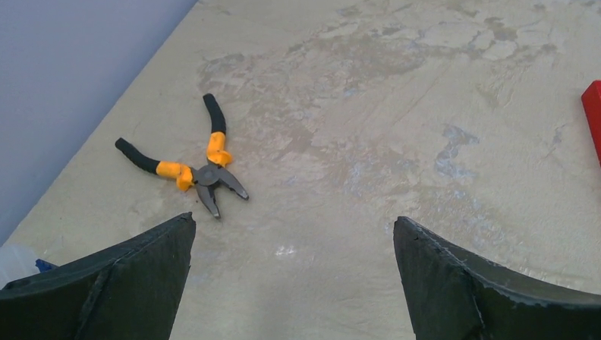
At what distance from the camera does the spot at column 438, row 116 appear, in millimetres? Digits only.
297

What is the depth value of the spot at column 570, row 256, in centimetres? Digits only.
21

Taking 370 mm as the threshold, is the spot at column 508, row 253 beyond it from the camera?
No

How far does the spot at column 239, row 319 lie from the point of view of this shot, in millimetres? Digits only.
217

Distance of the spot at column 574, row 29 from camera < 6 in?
No

